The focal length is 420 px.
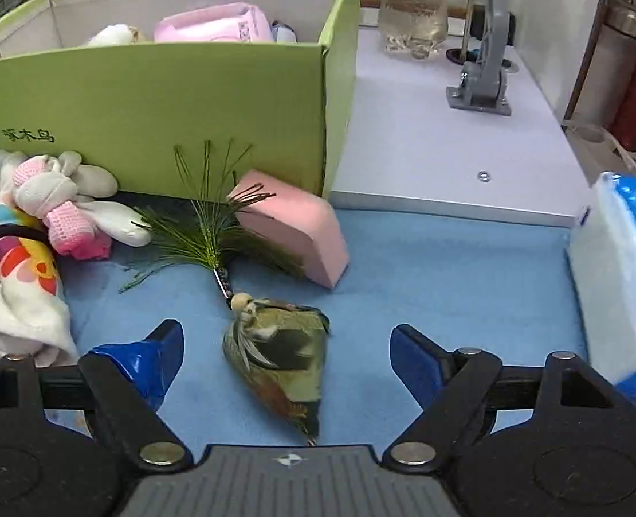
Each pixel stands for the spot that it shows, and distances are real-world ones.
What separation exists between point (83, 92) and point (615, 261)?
9.84 inches

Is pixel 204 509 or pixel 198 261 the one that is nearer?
pixel 204 509

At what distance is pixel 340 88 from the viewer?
0.192 m

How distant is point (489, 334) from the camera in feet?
0.593

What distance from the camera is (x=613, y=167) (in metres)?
0.367

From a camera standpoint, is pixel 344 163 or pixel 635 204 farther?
pixel 344 163

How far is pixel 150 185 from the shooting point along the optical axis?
20.7 centimetres

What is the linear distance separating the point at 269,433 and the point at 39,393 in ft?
0.339

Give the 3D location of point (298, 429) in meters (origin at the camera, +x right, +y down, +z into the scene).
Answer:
(-0.007, 0.066, 0.157)

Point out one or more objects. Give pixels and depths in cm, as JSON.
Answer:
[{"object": "olive pouch", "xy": [278, 354], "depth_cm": 14.2}, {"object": "pink sponge", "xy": [295, 225], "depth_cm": 17.0}, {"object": "green tassel", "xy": [209, 233], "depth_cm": 19.3}, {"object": "green box", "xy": [134, 101], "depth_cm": 16.6}, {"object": "printed white cloth", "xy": [20, 285], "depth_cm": 15.6}, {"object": "knotted socks", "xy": [66, 199], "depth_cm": 17.9}]

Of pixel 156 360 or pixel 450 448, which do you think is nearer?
pixel 450 448

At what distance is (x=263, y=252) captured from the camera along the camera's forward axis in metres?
0.195

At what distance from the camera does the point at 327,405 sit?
163 mm

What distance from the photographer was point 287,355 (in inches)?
5.60

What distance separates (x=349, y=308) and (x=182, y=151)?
0.341 feet

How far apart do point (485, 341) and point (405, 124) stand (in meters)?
0.147

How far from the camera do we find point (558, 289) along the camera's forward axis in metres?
0.193

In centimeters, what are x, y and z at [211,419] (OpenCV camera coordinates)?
(-4.1, 6.5, 15.9)
